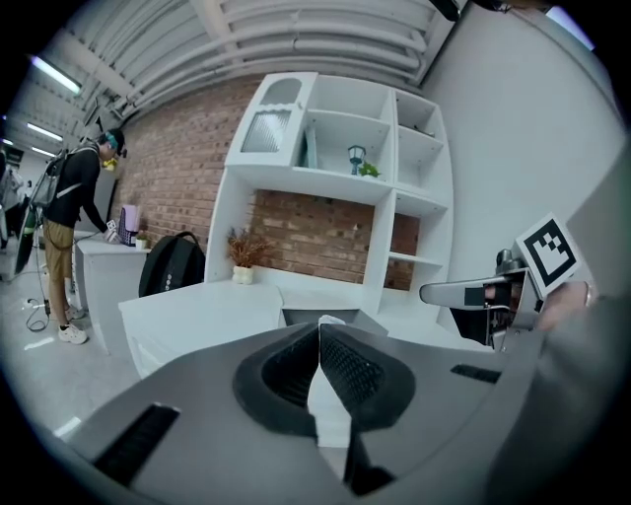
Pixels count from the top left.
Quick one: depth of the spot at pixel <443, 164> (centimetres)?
53.0

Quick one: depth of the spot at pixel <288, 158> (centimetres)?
50.5

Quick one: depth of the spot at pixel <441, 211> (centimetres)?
54.5

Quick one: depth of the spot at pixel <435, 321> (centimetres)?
48.7

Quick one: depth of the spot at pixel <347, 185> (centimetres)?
58.6

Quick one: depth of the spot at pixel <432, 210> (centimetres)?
57.2

